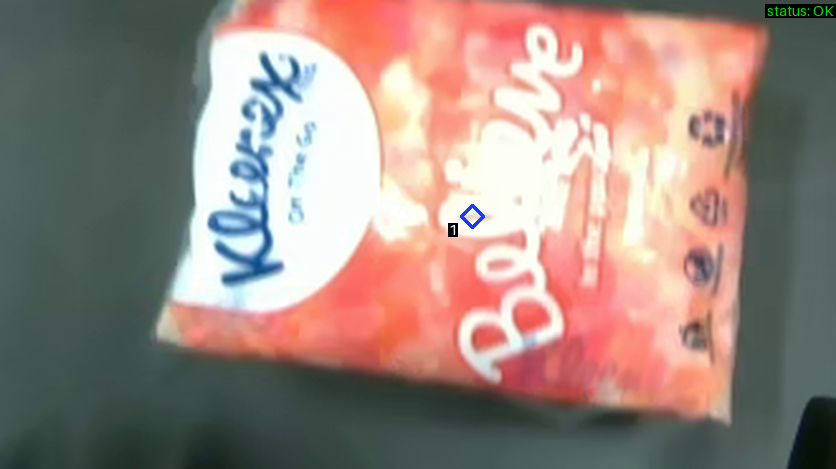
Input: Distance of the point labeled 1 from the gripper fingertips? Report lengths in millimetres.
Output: 30mm
